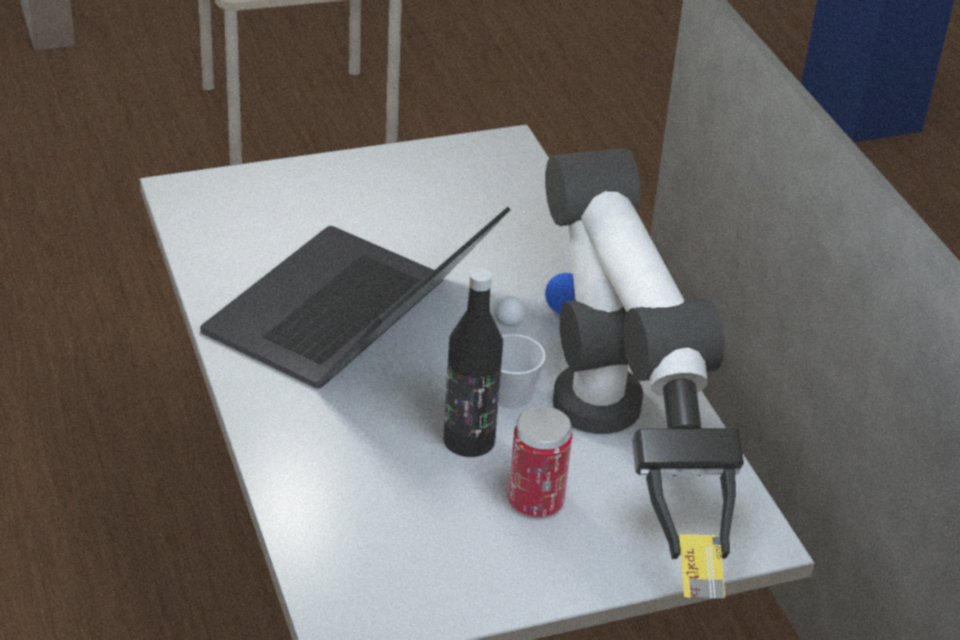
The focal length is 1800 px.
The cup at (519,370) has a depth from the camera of 2.71 m.
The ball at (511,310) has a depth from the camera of 2.80 m.
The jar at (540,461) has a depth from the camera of 2.43 m.
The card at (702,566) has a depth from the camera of 2.33 m.
